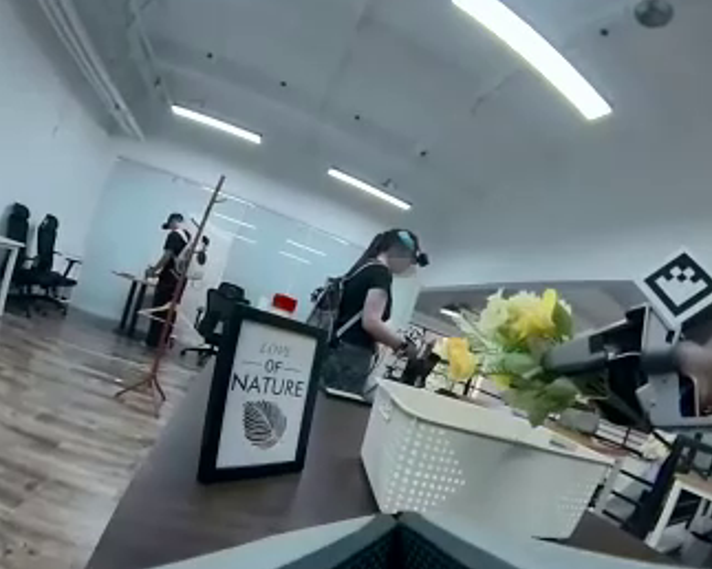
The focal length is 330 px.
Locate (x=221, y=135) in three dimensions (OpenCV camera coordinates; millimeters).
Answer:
(-2093, -2345, 5074)

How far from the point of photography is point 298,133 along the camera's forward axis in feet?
16.62

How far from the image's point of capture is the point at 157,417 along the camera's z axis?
2.11m

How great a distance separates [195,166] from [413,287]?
398.1 centimetres

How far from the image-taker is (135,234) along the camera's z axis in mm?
4539

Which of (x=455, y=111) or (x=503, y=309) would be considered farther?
(x=455, y=111)

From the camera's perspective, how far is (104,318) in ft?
14.05

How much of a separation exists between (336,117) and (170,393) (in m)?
3.95

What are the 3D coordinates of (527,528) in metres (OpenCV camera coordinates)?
(0.236, 0.334, 0.347)

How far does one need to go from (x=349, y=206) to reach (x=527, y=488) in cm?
538.9

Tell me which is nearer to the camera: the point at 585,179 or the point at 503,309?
the point at 503,309

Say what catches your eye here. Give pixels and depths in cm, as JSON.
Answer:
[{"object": "basket", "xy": [475, 464], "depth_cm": 34.6}, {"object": "flowers", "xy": [514, 331], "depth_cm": 35.3}]

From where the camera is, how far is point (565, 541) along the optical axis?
35.2cm

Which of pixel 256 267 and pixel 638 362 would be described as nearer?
pixel 638 362

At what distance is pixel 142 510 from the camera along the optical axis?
237mm

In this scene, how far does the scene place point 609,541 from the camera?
36.2 cm

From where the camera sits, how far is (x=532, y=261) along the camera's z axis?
359.1cm

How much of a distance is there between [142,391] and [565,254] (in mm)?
4199
